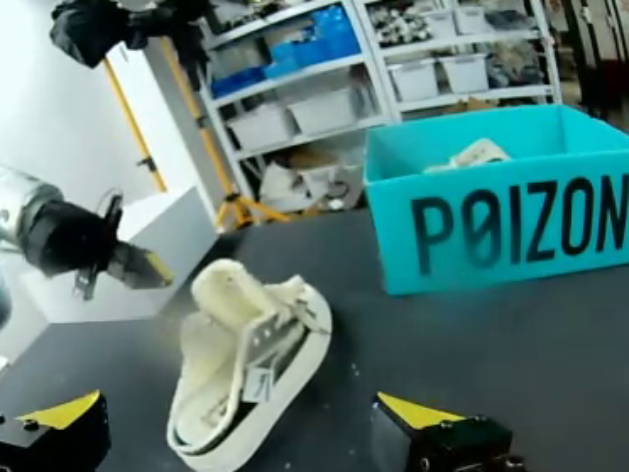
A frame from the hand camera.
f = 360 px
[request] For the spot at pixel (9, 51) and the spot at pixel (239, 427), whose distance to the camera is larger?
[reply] the spot at pixel (9, 51)
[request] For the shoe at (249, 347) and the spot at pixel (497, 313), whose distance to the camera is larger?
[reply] the spot at pixel (497, 313)
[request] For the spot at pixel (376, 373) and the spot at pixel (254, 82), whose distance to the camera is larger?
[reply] the spot at pixel (254, 82)
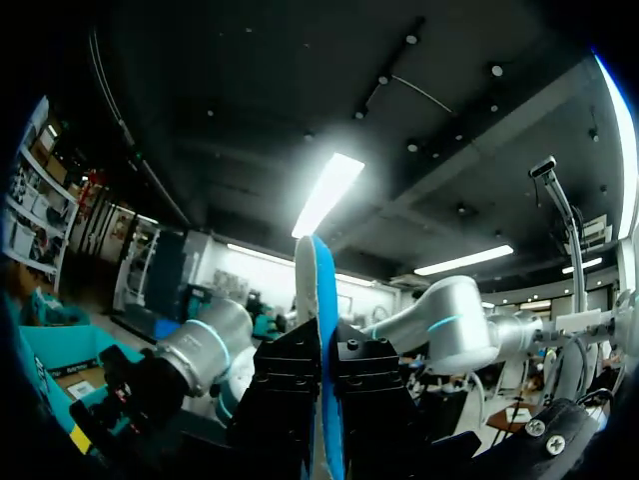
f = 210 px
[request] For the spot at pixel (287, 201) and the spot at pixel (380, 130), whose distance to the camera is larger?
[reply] the spot at pixel (287, 201)
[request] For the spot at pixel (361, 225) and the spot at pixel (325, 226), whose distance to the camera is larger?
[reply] the spot at pixel (325, 226)
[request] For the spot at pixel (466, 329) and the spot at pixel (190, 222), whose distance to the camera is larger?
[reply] the spot at pixel (190, 222)
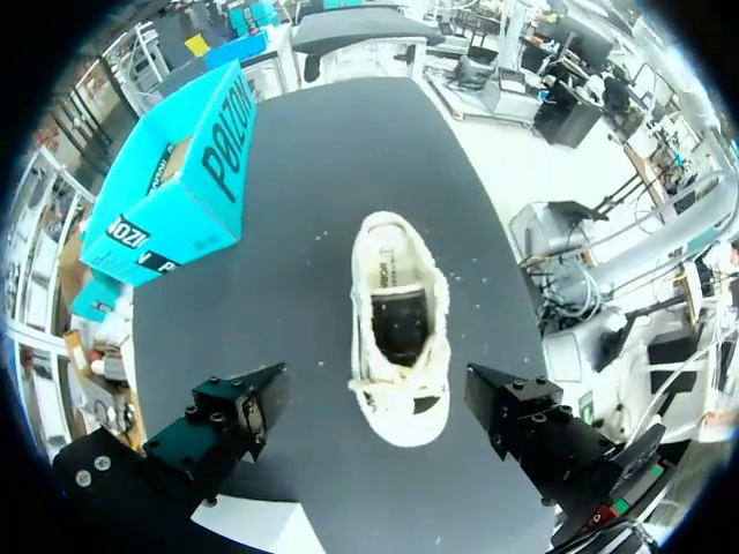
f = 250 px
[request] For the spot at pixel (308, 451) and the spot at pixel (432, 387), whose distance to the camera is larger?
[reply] the spot at pixel (308, 451)
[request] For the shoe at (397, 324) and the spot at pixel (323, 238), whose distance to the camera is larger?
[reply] the spot at pixel (323, 238)
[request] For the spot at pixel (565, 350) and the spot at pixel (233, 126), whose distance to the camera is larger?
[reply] the spot at pixel (565, 350)
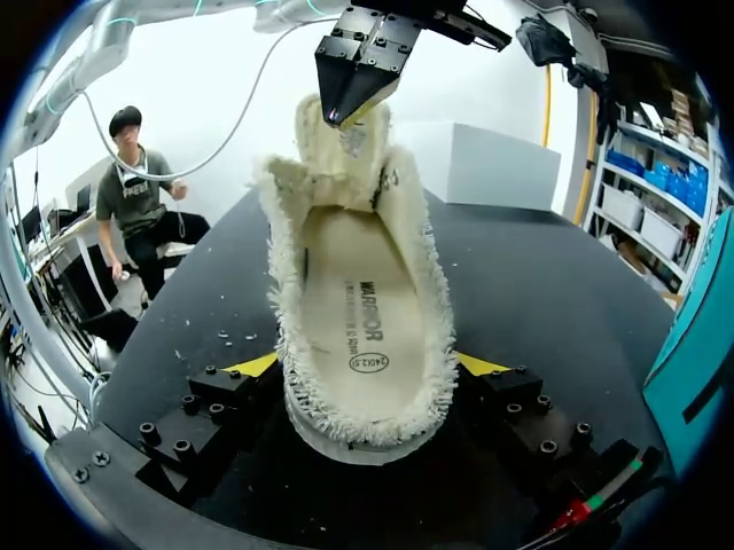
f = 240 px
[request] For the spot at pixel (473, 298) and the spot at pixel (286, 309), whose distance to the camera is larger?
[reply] the spot at pixel (473, 298)
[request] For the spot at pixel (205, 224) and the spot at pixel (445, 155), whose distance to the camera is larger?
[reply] the spot at pixel (205, 224)
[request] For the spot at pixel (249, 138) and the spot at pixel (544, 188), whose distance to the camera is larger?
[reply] the spot at pixel (249, 138)
